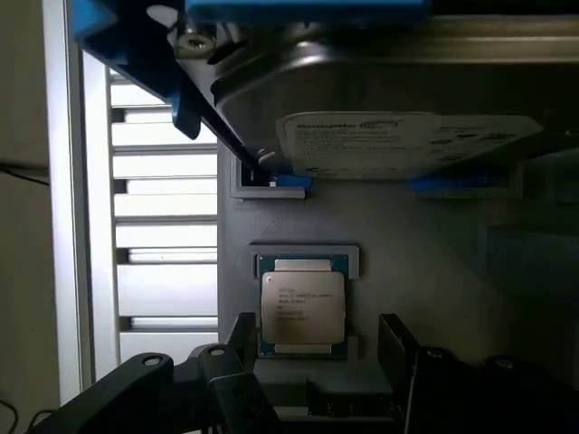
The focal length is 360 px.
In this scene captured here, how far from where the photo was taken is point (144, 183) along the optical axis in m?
0.202

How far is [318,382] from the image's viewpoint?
0.195 meters

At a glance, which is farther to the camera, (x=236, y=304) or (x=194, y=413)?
(x=236, y=304)

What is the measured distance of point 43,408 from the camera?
1.104m

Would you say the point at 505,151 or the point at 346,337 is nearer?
the point at 505,151

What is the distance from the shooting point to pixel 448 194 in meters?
0.164

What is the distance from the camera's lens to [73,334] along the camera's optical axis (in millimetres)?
204

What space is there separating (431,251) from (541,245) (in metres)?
0.054

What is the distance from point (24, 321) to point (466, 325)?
1312 millimetres

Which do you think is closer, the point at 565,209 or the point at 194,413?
the point at 194,413

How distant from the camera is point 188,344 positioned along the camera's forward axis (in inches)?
7.98

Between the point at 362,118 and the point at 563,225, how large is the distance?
17.4cm

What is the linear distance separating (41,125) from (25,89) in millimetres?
116

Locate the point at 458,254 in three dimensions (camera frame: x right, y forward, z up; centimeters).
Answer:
(9.0, 18.9, -1.8)

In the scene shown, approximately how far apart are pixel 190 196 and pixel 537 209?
0.614 ft

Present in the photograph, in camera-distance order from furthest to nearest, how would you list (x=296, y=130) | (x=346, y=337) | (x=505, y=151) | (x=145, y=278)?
(x=145, y=278)
(x=346, y=337)
(x=505, y=151)
(x=296, y=130)

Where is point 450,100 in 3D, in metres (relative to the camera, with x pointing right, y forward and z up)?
(0.028, 0.061, 0.021)

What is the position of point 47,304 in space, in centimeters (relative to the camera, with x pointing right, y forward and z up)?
(-74.4, 108.5, -25.7)

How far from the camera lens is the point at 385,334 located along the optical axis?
5.26 inches

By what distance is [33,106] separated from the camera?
1050 mm

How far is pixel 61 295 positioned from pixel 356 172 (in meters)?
0.179

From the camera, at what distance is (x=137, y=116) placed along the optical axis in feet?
0.658

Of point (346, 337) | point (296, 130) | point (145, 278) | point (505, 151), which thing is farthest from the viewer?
point (145, 278)
